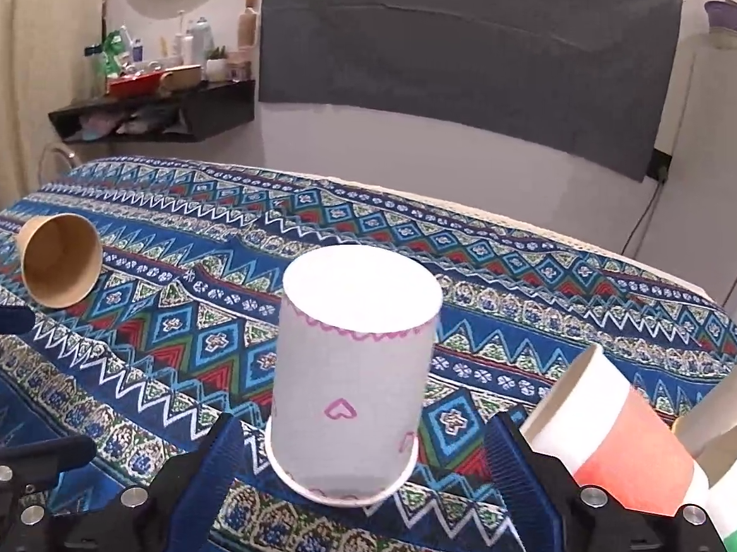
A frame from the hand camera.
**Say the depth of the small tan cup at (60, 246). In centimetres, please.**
25.4

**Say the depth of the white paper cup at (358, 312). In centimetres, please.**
11.5

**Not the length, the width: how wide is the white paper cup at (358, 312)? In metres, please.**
0.052

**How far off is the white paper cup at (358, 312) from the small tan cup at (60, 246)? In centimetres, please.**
29.4

